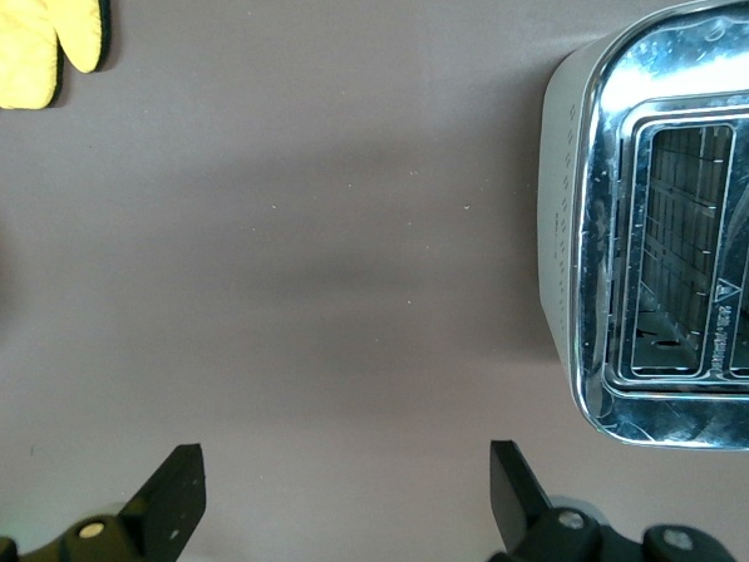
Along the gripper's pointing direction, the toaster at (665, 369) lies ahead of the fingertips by 11.6 cm.
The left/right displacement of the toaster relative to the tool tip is 17.9 cm to the right.
